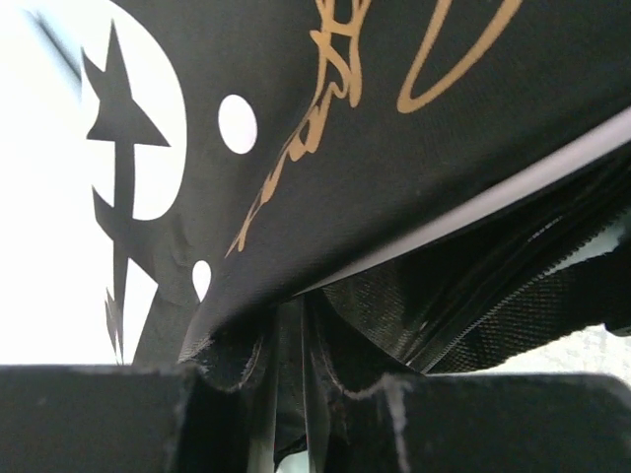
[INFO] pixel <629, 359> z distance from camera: 11.1 cm
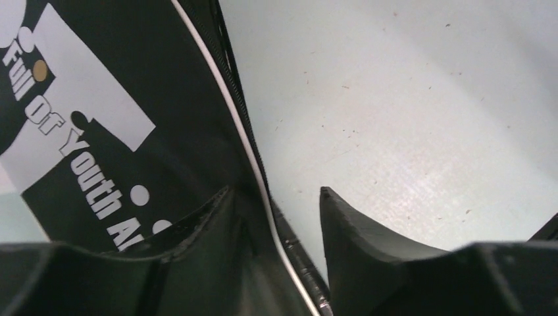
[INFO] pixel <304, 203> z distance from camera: 25.3 cm
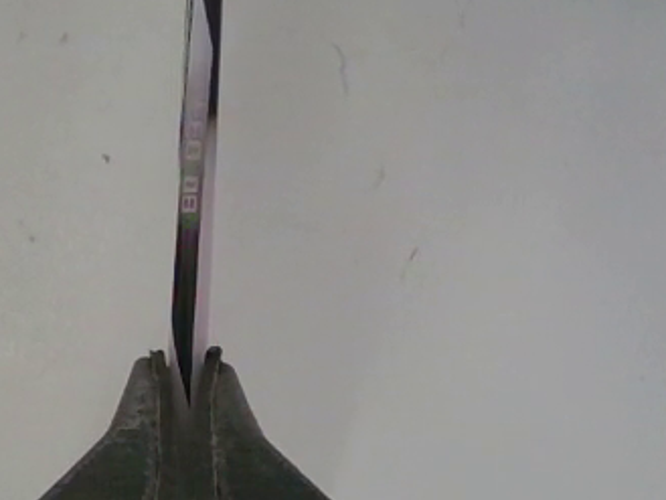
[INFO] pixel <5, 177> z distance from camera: 32.0 cm
